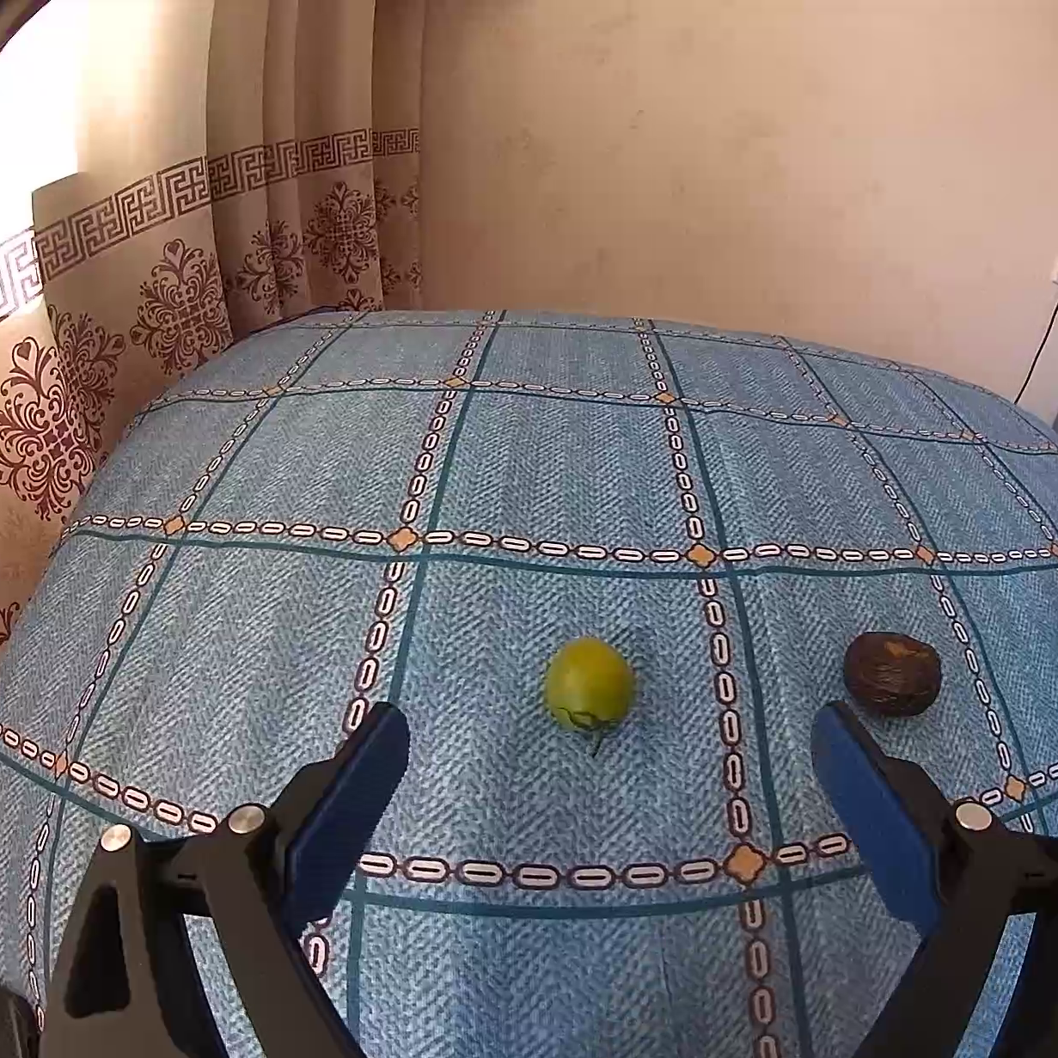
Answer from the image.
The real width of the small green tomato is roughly 0.03 m.
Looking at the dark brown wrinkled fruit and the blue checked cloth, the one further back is the blue checked cloth.
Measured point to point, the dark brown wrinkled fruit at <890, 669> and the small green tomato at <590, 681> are 0.11 m apart.
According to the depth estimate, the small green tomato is 0.16 m from the camera.
